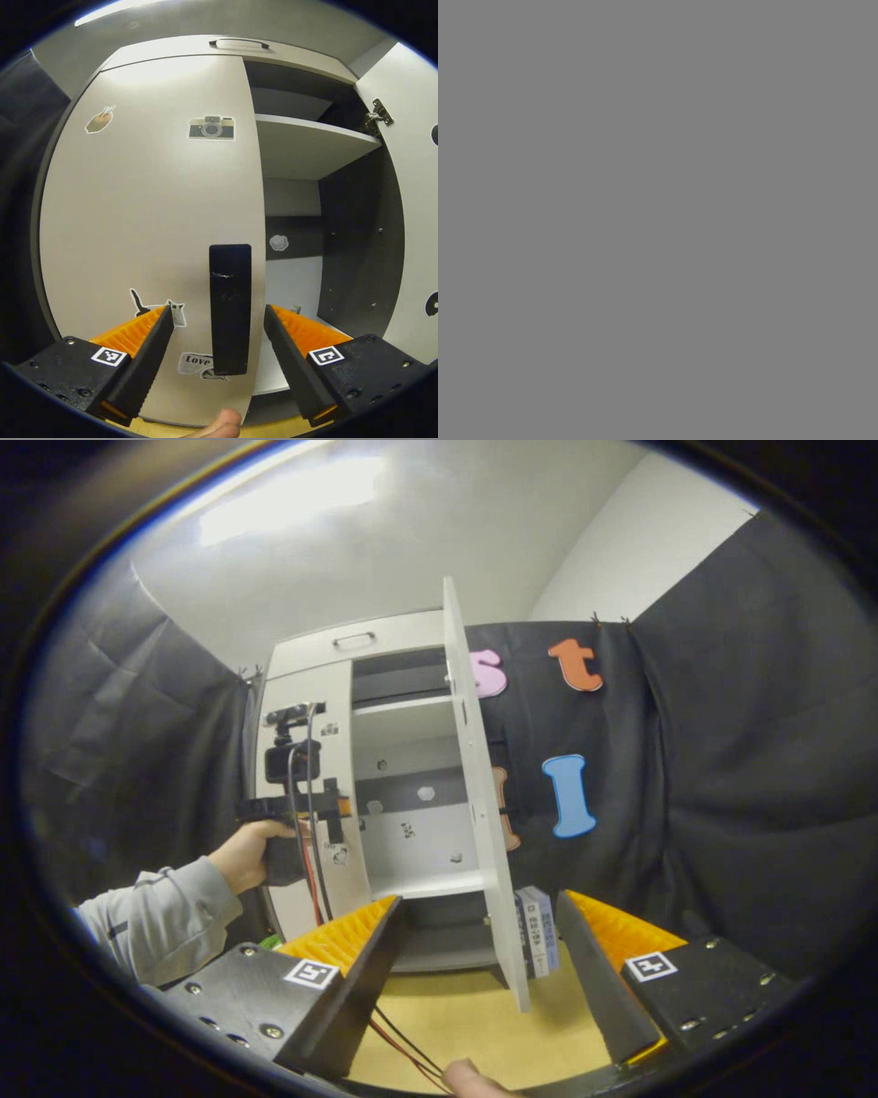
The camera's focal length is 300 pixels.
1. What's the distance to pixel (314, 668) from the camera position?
26.3 in.
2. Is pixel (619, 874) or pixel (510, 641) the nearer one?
Pixel (619, 874).
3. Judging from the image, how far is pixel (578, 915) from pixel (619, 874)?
40.3 in.
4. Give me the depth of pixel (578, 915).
4.5 in.
